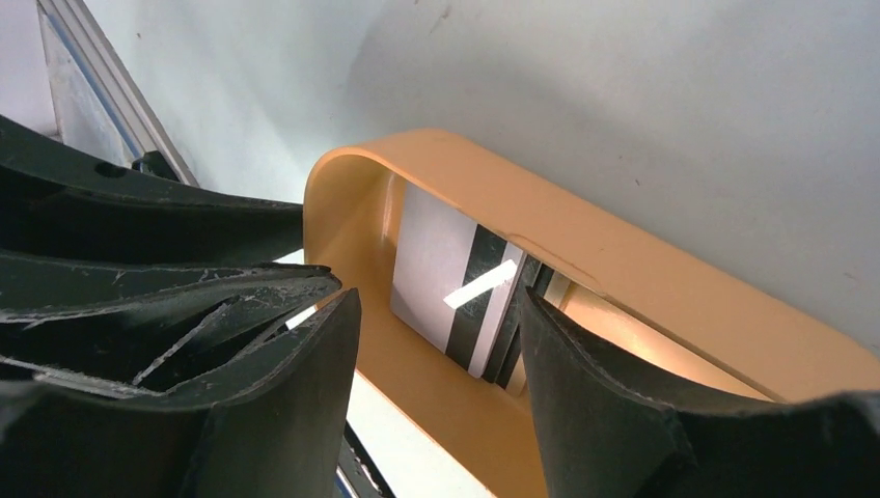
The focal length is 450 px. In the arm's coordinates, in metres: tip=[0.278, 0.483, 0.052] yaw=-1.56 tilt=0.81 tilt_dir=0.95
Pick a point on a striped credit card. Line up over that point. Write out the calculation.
Striped credit card: at (463, 272)
Where the gripper would land: (478, 275)
Error right in the picture ≈ -0.007 m
Error up in the picture ≈ -0.001 m
Picture right, in the arm's axes = (cos(yaw), sin(yaw)) = (cos(-1.56), sin(-1.56)) = (0.011, -1.000)
Picture up, in the arm's axes = (-sin(yaw), cos(yaw)) = (1.000, 0.011)
Move = error right · picture right + error up · picture up = -0.007 · (0.011, -1.000) + (-0.001) · (1.000, 0.011) = (-0.001, 0.007) m
New position = tip + move = (0.278, 0.483) + (-0.001, 0.007) = (0.277, 0.490) m
Distance to move = √((-0.001)² + 0.007²) = 0.007 m
Already lined up (within 0.02 m)? 0.007 < 0.02, so yes
